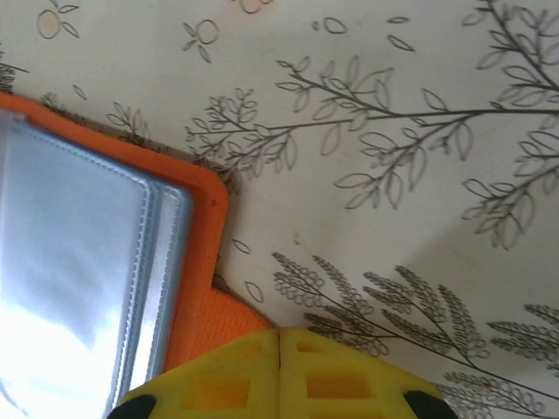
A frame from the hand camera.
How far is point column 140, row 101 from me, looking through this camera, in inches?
Roughly 4.1 inches from the viewpoint.
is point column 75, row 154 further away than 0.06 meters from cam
yep
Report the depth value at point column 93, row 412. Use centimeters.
12.4 centimeters, roughly.
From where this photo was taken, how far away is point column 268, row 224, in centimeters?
Approximately 9.8 centimeters.
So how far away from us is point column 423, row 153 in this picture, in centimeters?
Point column 423, row 153 sits about 8.2 centimeters away.
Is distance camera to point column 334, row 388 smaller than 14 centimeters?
yep
